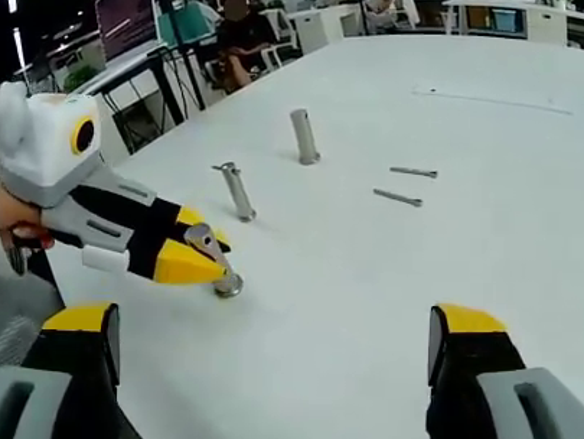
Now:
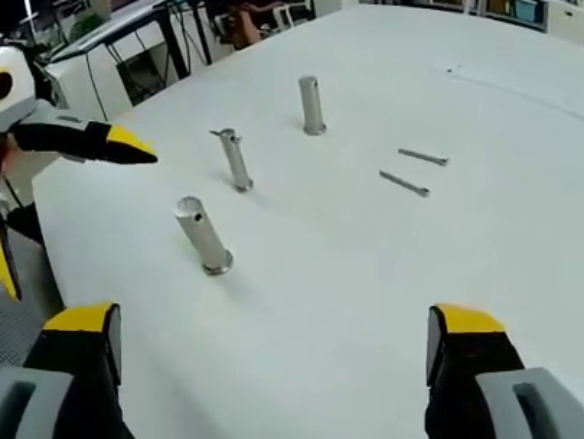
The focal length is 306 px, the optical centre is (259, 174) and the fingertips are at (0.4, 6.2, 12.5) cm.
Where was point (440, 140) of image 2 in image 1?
[429, 155]
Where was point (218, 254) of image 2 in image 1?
[228, 279]
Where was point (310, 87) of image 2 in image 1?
[302, 119]
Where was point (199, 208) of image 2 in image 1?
[208, 233]
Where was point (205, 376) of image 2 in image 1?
[220, 391]
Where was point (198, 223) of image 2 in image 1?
[207, 246]
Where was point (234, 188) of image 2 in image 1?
[238, 218]
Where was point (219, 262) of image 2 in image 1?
[230, 285]
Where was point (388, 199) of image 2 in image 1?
[383, 215]
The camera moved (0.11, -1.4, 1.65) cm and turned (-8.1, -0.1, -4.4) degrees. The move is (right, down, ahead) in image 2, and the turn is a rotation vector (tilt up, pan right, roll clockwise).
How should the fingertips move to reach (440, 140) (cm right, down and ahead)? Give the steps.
In image 1: (429, 155)
Lens distortion: too large to triangulate
Depth by eye ≈ 28.6 cm
Right of the camera ≈ 19.5 cm
Down from the camera ≈ -3.6 cm
From the fingertips = (right, down, depth) - fingertips = (19.5, -3.6, 28.6) - (0.4, 6.2, 12.5) = (19.1, -9.8, 16.1) cm
Between the fingers? no
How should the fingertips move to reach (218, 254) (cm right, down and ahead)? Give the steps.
In image 1: (228, 279)
Lens distortion: too large to triangulate
Depth by eye ≈ 21.7 cm
Right of the camera ≈ -3.0 cm
Down from the camera ≈ 5.9 cm
From the fingertips = (right, down, depth) - fingertips = (-3.0, 5.9, 21.7) - (0.4, 6.2, 12.5) = (-3.4, -0.3, 9.2) cm
Between the fingers? no
